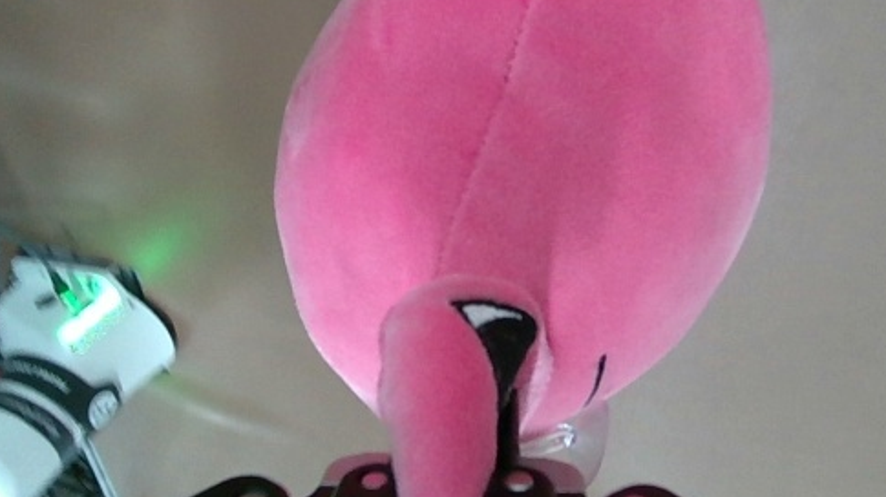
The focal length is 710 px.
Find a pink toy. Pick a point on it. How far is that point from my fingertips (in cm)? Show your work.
Where the fingertips would meet: at (465, 460), depth ≈ 16.4 cm
Pink toy: at (527, 130), depth ≈ 15.2 cm
Ahead = object depth − fingertip depth = 15.2 − 16.4 = -1.2 cm
Right of the fingertips ≈ 1.4 cm
Down from the fingertips ≈ -7.5 cm
Distance = √(ahead² + right² + down²) = √((-1.2)² + 1.4² + (-7.5)²) = 7.7 cm
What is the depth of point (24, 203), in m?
0.80
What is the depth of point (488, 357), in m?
0.13
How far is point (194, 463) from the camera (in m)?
1.08
